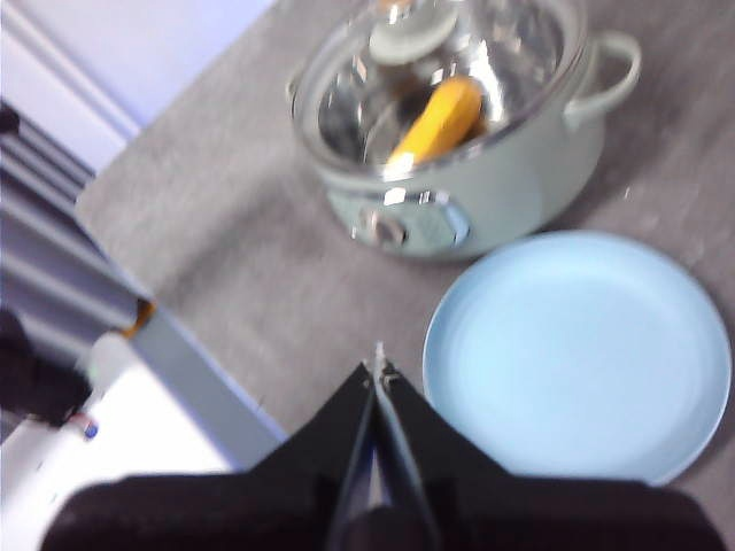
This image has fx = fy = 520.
| the light-blue plate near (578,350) offset from gripper (L/R) | 14.8 cm to the right |
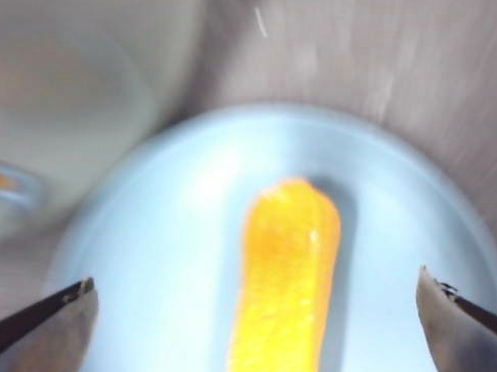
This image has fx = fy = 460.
| the plate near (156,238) offset from gripper (L/R) | 5.3 cm to the left |
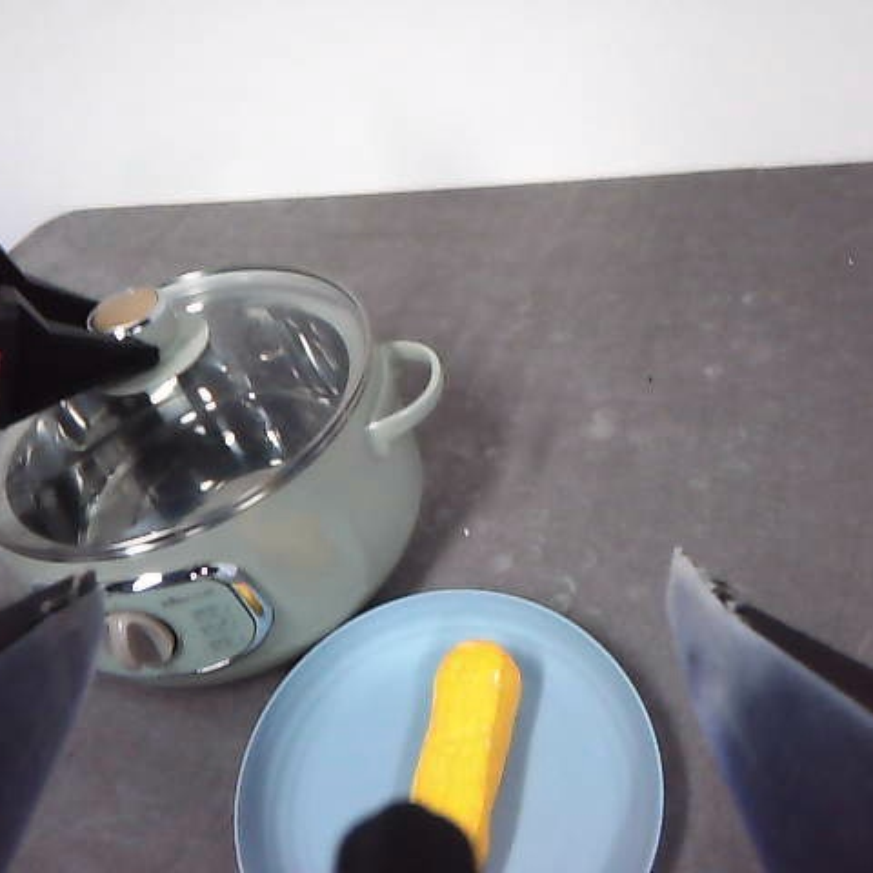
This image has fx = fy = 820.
| the yellow corn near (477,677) offset from gripper (L/R) | 4.1 cm to the right |
